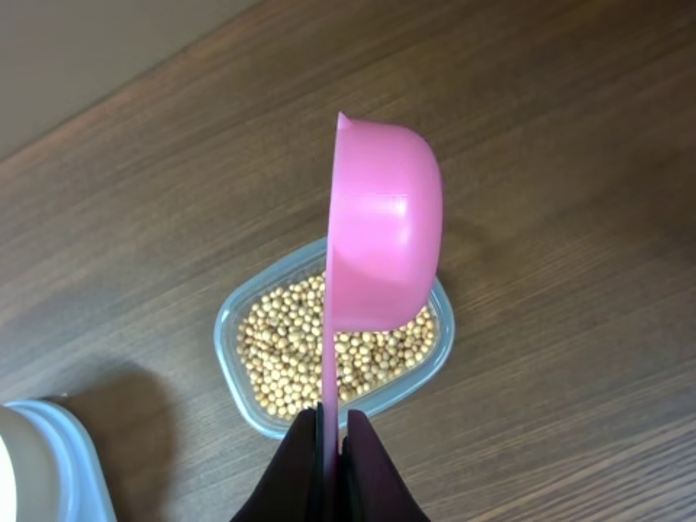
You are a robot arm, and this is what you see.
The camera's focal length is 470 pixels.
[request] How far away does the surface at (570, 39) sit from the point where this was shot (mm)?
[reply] about 412 mm
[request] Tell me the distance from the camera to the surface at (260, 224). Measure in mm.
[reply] about 427 mm
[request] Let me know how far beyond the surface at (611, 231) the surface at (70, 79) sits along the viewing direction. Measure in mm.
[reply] about 90 mm
